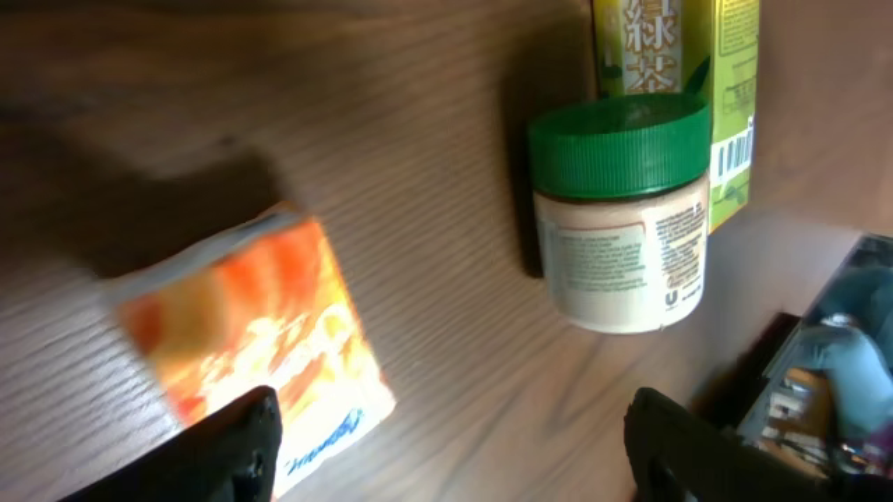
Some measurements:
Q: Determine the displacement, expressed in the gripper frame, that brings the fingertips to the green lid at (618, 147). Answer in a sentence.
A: You'd move 0.06 meters right, 0.04 meters up and 0.08 meters forward.
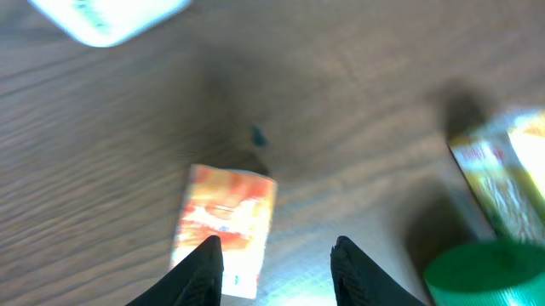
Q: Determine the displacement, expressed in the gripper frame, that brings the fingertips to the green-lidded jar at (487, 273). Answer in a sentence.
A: You'd move 0.12 meters right, 0.05 meters down and 0.03 meters forward.
